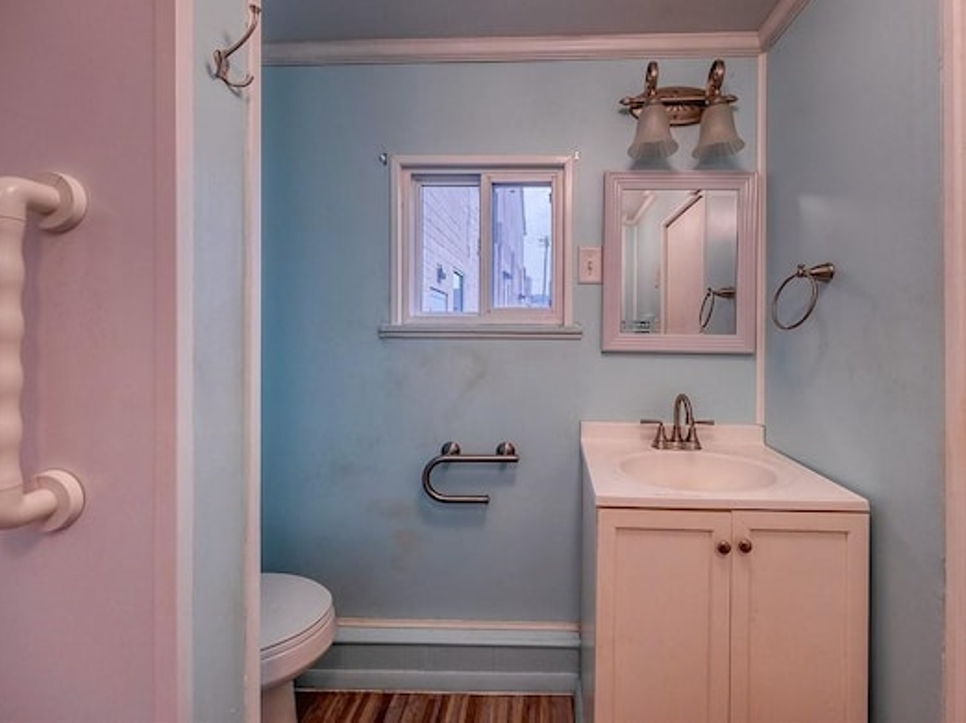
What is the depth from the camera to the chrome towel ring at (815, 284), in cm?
119.8
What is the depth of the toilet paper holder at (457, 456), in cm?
151.5
